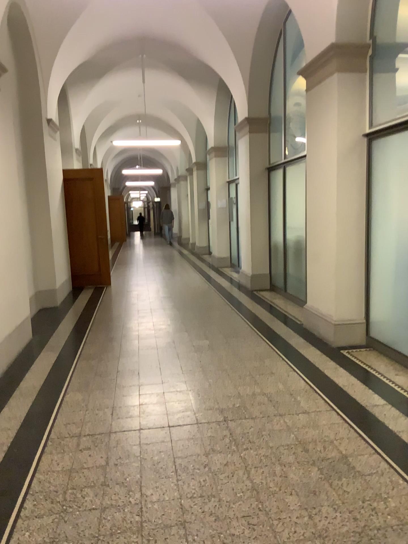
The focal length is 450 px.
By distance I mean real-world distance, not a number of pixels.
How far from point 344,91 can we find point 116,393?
3603 mm

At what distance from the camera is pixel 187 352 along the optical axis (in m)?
4.64

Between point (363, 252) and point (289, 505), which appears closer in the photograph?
point (289, 505)

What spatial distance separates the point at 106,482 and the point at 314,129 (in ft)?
13.4

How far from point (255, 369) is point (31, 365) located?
2152 mm

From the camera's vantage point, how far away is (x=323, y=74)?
472cm

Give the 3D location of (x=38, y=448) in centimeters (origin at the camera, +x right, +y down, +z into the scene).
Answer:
(-106, 113, 288)

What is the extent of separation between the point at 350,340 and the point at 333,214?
1.32m

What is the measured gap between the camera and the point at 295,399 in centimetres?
348

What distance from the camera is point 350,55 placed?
14.7 feet

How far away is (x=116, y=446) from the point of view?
2.88 m

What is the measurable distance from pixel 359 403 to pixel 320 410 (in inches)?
12.3

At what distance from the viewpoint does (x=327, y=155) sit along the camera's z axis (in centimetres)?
477

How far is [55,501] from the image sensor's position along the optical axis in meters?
2.36

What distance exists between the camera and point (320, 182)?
16.2 ft

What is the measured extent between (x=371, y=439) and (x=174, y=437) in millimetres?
1252

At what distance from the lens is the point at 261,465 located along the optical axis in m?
2.60

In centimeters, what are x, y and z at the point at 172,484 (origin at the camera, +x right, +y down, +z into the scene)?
(-18, 116, 246)

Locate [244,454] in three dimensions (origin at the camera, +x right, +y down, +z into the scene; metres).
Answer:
(0.24, 1.11, 2.72)

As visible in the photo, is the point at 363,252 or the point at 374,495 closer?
the point at 374,495
